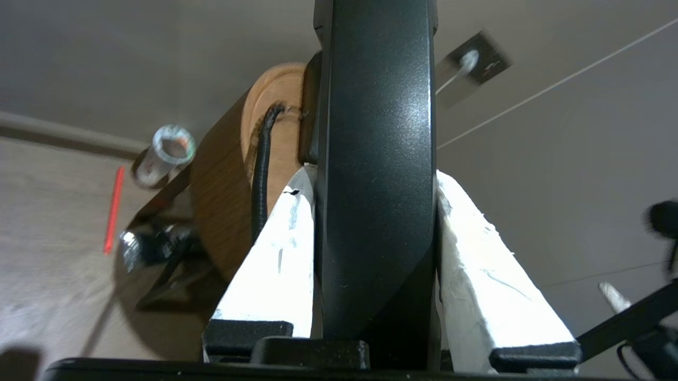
distance camera to the glossy black plastic handset at (378, 186) - 9.3cm
point (338, 28) camera distance - 9.9cm
less depth (point (236, 94) vs point (327, 243)) - Point (327, 243)
point (583, 284) z-depth - 86.5cm
true distance the glossy black plastic handset at (378, 186) to point (327, 243) - 2.1cm
distance from point (373, 307) to point (183, 206) - 101.4cm
point (236, 94)–point (583, 284) distance - 96.8cm
line length point (390, 110) to point (338, 28) - 2.9cm
